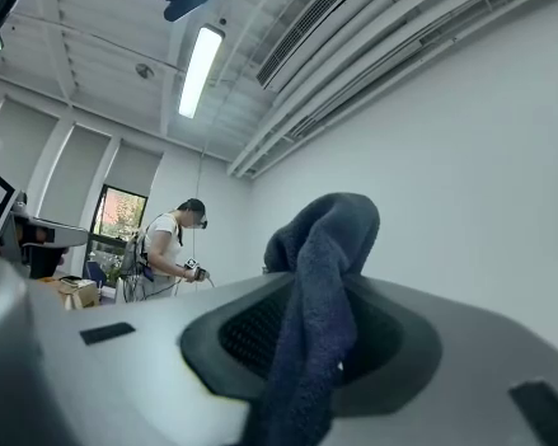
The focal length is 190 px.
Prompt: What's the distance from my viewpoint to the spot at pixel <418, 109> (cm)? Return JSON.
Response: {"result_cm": 87.7}

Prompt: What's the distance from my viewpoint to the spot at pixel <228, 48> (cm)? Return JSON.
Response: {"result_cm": 128.2}

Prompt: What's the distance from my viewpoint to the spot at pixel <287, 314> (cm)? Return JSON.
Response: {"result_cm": 9.9}

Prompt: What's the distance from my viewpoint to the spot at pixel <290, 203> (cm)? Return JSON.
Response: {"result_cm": 209.8}

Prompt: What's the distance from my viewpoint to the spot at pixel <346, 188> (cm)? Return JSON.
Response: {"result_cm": 140.1}

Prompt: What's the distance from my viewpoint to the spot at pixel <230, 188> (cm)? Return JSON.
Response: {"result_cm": 314.9}

